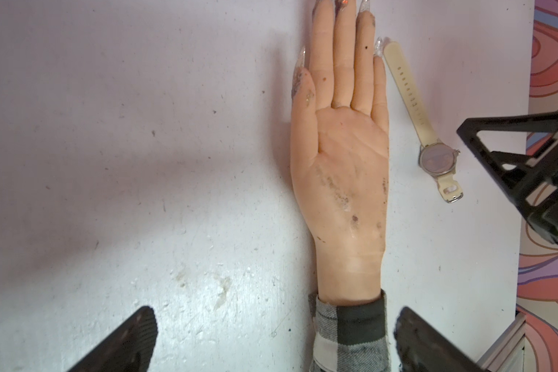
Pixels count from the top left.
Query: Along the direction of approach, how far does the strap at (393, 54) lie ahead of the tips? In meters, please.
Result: approx. 0.192 m
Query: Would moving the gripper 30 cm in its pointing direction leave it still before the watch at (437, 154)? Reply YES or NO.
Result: NO
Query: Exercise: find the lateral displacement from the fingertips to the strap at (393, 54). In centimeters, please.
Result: right by 11.5 cm
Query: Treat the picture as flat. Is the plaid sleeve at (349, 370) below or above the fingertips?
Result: below
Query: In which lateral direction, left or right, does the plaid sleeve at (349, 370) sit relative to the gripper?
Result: right
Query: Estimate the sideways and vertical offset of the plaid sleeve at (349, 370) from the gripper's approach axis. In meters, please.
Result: right by 0.052 m, down by 0.086 m
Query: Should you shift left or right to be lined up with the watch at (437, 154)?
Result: right
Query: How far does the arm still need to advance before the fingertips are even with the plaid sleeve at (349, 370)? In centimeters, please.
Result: approx. 2.8 cm
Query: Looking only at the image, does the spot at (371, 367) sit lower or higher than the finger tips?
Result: lower
